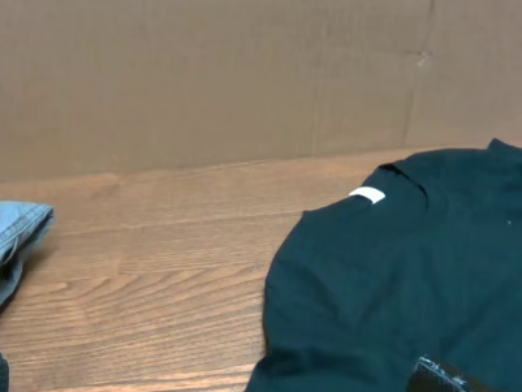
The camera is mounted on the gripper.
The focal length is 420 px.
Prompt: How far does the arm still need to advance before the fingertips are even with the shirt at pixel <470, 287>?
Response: 23.2 cm along the approach axis.

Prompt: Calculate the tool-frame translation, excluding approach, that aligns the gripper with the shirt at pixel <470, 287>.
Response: It's 22.5 cm to the right and 13.8 cm down.

